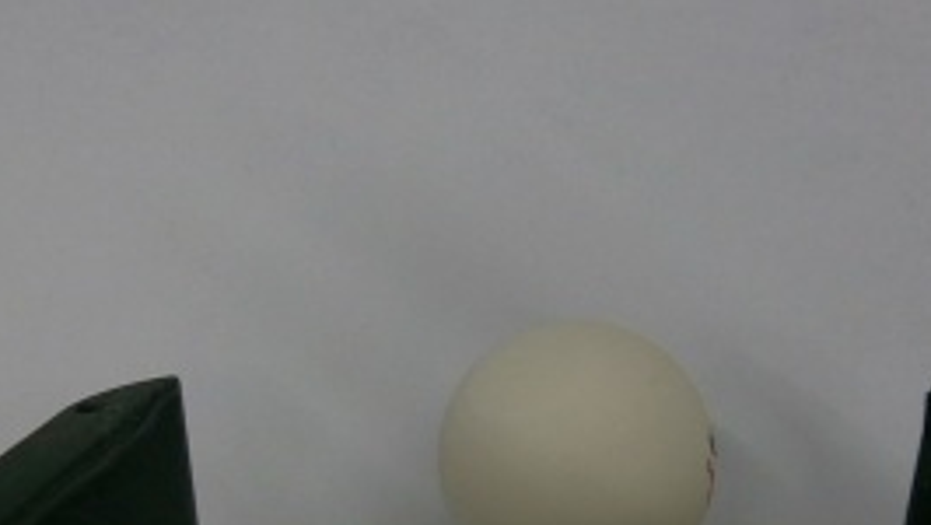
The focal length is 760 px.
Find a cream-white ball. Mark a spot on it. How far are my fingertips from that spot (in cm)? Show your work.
Where the fingertips would meet: at (545, 404), depth ~ 11.2 cm
Cream-white ball: at (575, 439), depth ~ 9.7 cm
Ahead = object depth - fingertip depth = 9.7 - 11.2 = -1.5 cm
Right of the fingertips ~ 0.3 cm
Down from the fingertips ~ 0.4 cm
Straight-line distance = sqrt(ahead**2 + right**2 + down**2) = sqrt((-1.5)**2 + 0.3**2 + 0.4**2) = 1.6 cm
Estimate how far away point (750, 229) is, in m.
0.158
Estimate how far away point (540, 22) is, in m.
0.186
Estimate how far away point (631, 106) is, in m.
0.174
